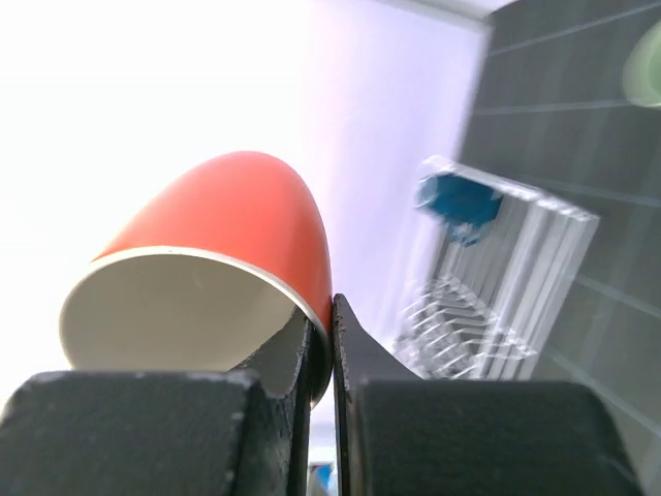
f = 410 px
How far is the spot at pixel (43, 270) from me, looking through this camera?
=> ~30.8 inches
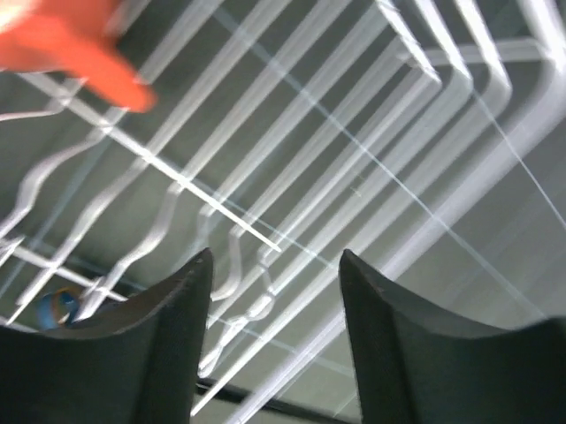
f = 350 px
How far is the spot at pixel (415, 147) from me, looking through this camera?
=> ~13.1 inches
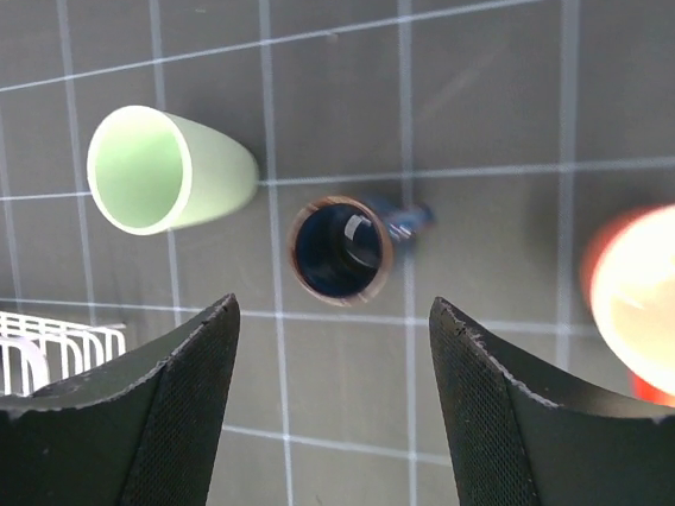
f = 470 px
How far is the spot at pixel (94, 81) from me, looking through this camera?
=> ~16.7 inches
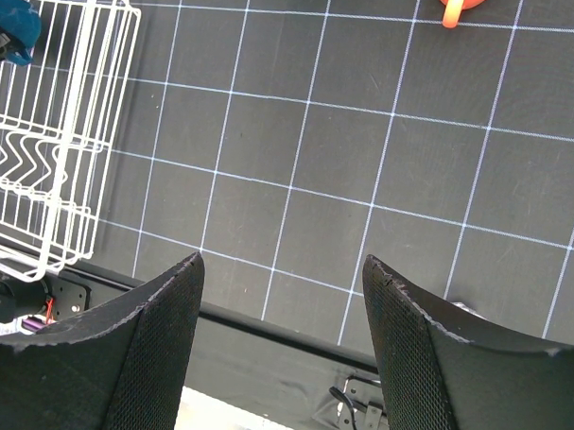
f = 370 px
How far is the spot at pixel (201, 323) from me, looking through this camera?
=> ~20.3 inches
